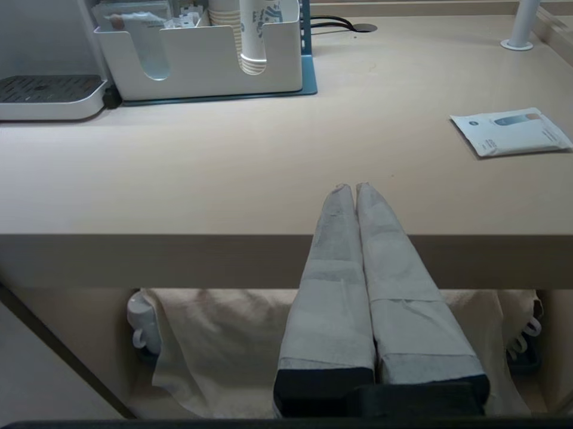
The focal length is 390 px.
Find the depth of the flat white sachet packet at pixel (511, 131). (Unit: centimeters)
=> 48.1 centimeters
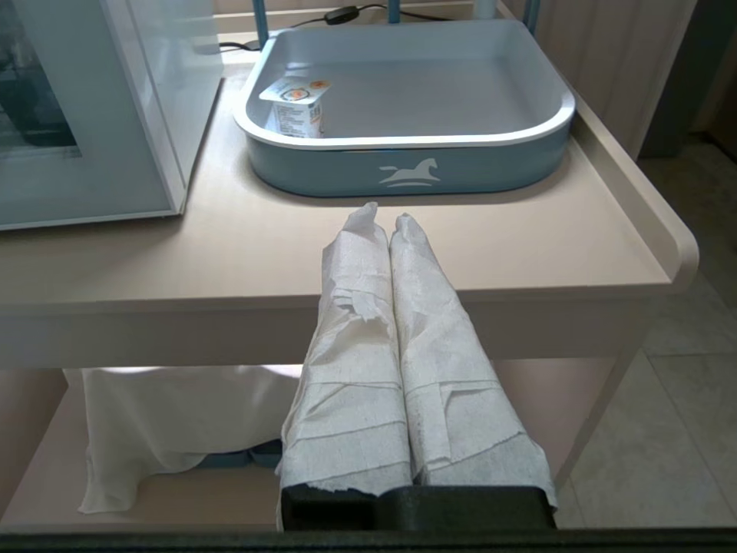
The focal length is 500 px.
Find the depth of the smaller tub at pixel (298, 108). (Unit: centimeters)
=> 50.6 centimeters
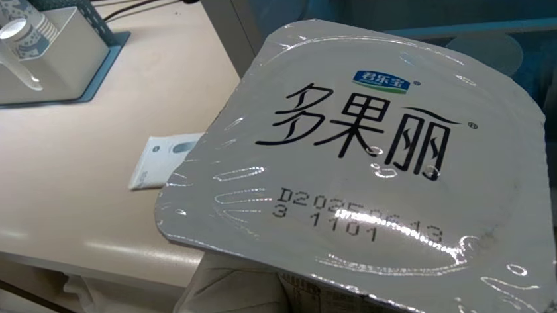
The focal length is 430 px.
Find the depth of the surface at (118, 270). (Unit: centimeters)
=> 57.6 centimeters
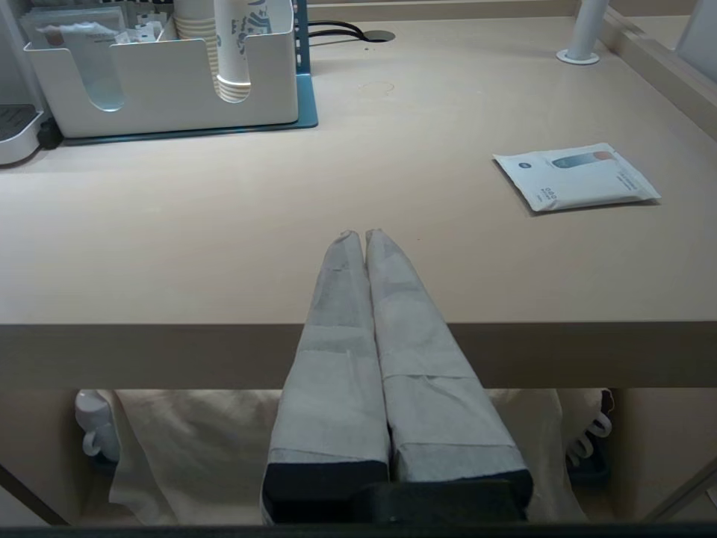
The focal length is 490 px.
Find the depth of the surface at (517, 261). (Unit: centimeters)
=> 41.2 centimeters
